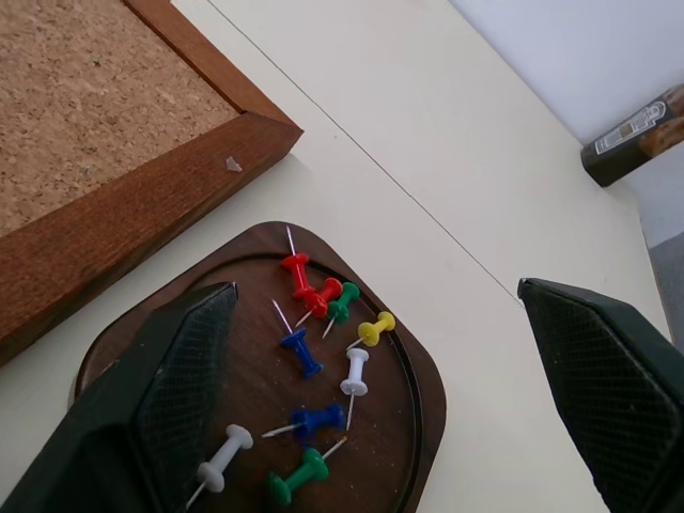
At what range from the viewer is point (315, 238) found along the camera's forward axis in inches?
7.08

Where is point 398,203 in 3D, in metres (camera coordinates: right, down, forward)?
(0.037, -0.033, 0.257)

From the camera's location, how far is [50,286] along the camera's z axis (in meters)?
0.10

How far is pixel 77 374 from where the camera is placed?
0.11 m

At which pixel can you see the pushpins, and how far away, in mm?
(300, 351), 154 mm

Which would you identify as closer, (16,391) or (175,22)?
(16,391)

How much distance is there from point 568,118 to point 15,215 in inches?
25.90

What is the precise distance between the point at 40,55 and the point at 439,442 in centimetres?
20.5

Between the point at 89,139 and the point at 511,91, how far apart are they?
521mm

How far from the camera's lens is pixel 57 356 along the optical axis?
0.11 meters

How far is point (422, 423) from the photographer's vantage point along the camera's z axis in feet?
0.56

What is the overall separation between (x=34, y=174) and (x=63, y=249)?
0.03m

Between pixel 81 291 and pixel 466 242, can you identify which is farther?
pixel 466 242

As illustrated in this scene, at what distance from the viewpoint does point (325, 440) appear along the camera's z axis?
14.7cm

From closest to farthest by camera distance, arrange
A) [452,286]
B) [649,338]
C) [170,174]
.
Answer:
[649,338] → [170,174] → [452,286]

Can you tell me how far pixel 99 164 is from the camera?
0.434ft

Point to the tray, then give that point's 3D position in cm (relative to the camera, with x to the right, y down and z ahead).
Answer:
(422, 412), at (3.5, 6.4, 17.4)

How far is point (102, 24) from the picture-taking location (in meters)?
0.17

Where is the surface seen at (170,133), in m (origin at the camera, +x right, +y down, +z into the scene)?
(-0.062, -0.046, 0.155)
